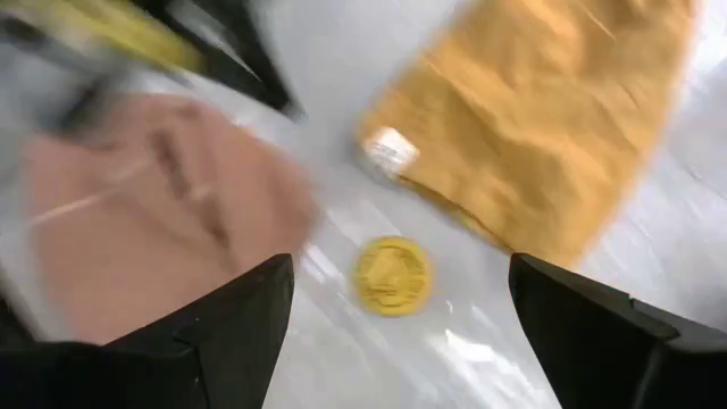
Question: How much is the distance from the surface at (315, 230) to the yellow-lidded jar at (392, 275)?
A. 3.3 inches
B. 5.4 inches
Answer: A

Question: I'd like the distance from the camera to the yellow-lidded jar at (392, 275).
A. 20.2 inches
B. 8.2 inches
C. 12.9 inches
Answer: C

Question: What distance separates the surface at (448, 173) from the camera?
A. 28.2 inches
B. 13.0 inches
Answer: B

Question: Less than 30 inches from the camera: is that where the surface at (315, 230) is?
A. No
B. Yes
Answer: B

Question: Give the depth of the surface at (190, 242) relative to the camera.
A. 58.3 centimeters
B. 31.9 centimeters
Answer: B

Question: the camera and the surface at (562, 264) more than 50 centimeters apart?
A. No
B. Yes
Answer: A

